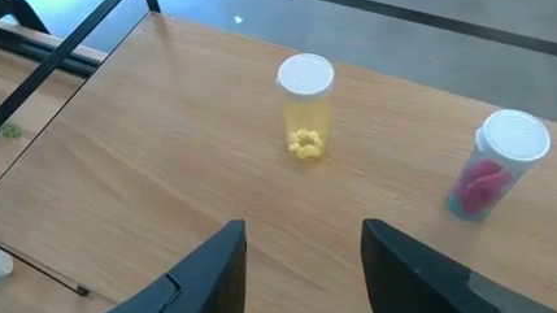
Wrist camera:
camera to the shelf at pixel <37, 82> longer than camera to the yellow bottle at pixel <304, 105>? yes
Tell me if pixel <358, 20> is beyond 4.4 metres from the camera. no
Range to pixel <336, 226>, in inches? 8.8 inches from the camera.
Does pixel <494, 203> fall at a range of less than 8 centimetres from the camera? no
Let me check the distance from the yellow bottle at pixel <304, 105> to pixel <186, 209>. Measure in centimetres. It comes to 8.9 centimetres.
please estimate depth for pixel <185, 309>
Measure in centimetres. Its depth is about 6.1 centimetres.
